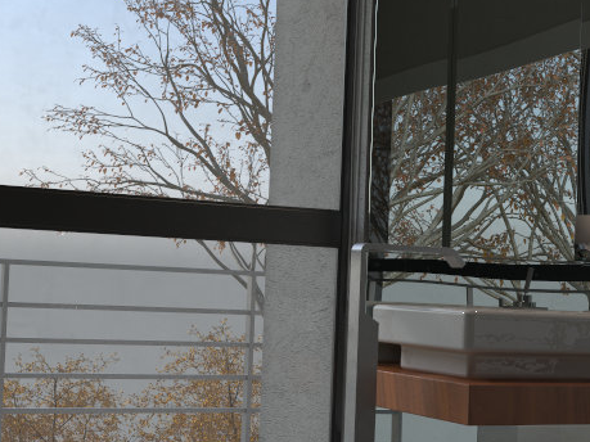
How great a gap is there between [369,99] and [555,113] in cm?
55

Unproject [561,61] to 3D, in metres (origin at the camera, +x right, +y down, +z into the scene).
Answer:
(0.69, -0.42, 3.08)

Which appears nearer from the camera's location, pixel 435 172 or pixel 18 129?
pixel 435 172

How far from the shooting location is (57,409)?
786cm

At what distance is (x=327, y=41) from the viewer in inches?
287

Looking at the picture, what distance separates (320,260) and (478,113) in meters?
4.11

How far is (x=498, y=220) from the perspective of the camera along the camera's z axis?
296cm

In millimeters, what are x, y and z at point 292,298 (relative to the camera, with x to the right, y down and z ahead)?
(-20, 475, 7000)

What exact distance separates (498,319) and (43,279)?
2.63 m

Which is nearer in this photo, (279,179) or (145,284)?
(145,284)

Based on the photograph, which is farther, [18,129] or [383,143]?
[18,129]

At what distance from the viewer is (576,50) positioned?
10.2 ft

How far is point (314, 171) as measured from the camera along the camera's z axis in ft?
23.5

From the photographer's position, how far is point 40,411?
311 inches

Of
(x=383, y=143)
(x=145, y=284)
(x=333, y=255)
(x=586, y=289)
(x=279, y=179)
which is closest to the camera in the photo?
(x=383, y=143)

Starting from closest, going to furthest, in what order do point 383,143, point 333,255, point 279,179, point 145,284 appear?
point 383,143, point 145,284, point 333,255, point 279,179

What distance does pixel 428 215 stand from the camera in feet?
9.45

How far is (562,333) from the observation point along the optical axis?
8.35 ft

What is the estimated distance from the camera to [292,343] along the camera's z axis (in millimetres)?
6618

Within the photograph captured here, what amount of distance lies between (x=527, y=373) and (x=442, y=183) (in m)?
0.57

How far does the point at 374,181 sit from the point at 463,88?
0.35 metres

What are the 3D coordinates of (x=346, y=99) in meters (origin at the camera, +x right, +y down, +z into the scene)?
(0.12, -0.30, 2.87)

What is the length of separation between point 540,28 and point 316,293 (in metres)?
3.80
